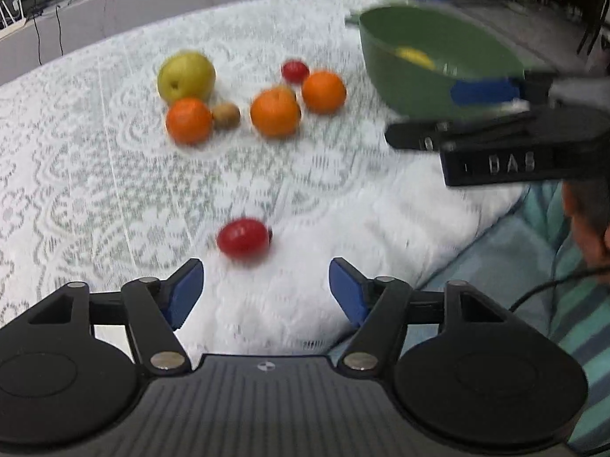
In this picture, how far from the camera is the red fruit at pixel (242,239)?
~20.7 cm

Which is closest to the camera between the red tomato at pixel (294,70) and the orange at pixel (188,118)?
the orange

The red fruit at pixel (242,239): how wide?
~3.4 cm

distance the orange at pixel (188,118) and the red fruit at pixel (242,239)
~13.1 cm

